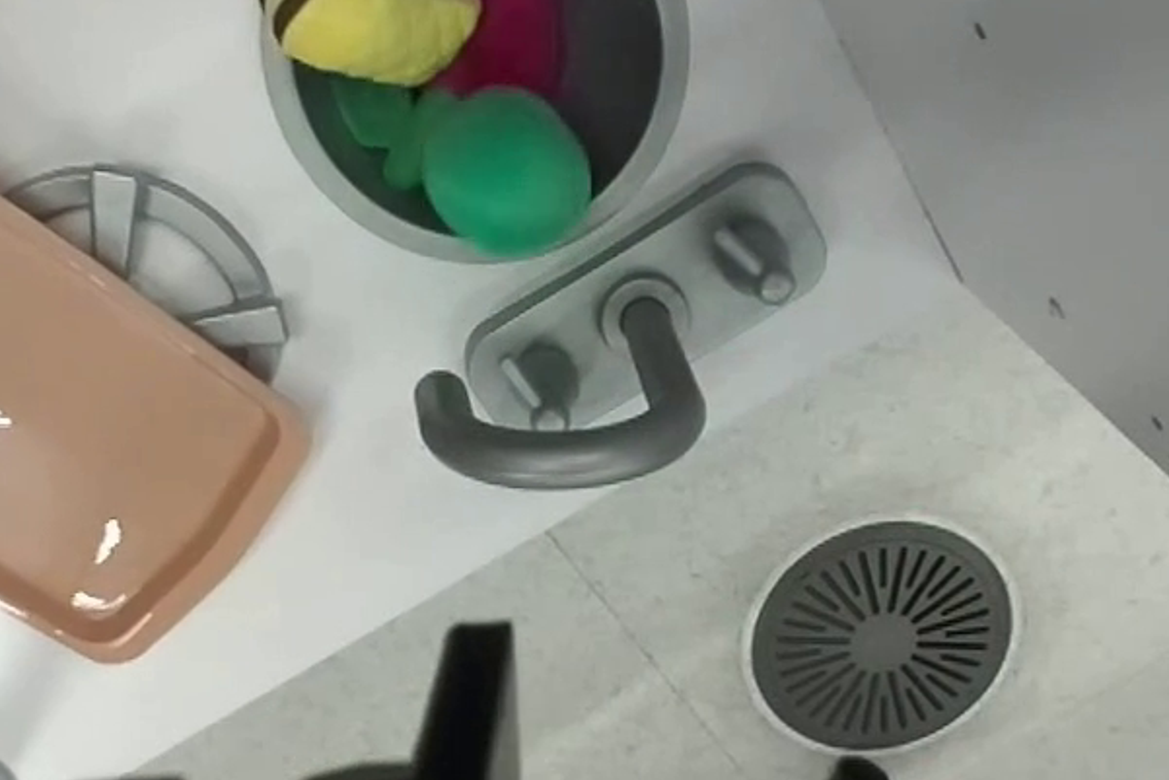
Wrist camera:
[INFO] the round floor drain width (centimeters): 22.7
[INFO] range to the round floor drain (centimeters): 118.9
